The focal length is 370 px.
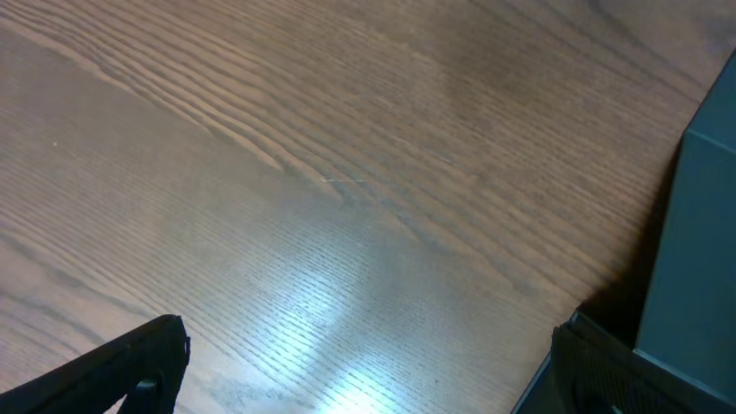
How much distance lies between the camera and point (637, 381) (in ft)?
0.215

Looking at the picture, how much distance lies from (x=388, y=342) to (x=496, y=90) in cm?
23.5

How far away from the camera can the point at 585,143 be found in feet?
0.991

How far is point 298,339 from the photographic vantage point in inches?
13.43

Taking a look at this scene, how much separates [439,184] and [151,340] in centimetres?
26.4

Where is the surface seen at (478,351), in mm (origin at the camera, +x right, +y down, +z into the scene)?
(94, 125, 322)

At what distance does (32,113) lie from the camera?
1.181ft

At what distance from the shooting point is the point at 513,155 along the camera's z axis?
1.015ft

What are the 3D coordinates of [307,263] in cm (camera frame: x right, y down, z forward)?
(-5.7, 5.1, 33.6)

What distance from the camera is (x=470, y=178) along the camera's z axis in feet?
1.032

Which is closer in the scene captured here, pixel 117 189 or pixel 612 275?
pixel 612 275

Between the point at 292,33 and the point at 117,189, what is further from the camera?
the point at 117,189

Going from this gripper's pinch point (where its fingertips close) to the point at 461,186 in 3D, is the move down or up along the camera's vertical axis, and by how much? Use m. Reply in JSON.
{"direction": "up", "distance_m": 0.051}

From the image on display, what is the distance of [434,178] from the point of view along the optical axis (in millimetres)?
318

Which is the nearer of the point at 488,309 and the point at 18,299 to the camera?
the point at 488,309

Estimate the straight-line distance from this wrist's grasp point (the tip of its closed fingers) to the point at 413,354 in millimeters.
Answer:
256

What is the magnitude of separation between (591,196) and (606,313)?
0.323 feet

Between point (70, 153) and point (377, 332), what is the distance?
340mm

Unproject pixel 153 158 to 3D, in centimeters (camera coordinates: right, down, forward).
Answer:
(-20.3, -4.6, 34.8)

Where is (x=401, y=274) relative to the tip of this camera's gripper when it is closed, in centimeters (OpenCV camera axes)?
(2.8, 2.5, 23.1)

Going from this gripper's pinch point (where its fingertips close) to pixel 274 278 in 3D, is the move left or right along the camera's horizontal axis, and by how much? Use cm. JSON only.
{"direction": "left", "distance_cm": 8.7}

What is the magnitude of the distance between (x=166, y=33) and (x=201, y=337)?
0.284 metres

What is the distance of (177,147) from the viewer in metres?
0.344

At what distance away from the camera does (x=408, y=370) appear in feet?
1.085

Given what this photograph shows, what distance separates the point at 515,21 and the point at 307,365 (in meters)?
0.347
